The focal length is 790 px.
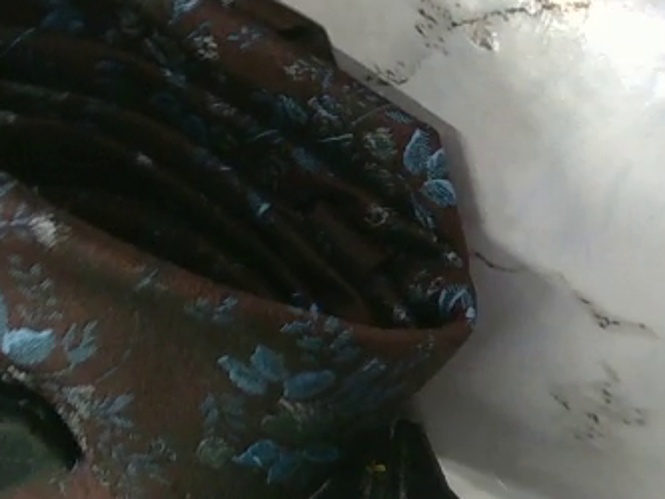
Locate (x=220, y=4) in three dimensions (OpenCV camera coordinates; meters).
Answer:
(-0.016, -0.035, 0.119)

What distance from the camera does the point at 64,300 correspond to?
0.090m

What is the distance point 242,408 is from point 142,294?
1.9 centimetres

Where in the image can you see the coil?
[144, 254]

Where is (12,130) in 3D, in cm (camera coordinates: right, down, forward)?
(-4.4, -1.6, 11.8)

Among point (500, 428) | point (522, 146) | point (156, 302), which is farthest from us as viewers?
point (500, 428)

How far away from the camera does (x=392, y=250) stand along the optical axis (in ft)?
0.393

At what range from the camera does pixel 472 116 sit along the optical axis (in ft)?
0.374

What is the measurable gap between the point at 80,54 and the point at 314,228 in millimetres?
42

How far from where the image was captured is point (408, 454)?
0.394 ft

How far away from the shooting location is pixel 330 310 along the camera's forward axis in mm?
123

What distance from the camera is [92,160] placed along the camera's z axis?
4.72 inches

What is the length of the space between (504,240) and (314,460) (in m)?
0.044

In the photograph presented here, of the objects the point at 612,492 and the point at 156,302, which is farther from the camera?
the point at 612,492

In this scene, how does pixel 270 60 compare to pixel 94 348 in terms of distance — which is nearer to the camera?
pixel 94 348

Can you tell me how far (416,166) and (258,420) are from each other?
44 mm

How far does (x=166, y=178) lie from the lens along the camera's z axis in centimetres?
12.1

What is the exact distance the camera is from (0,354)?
0.311ft
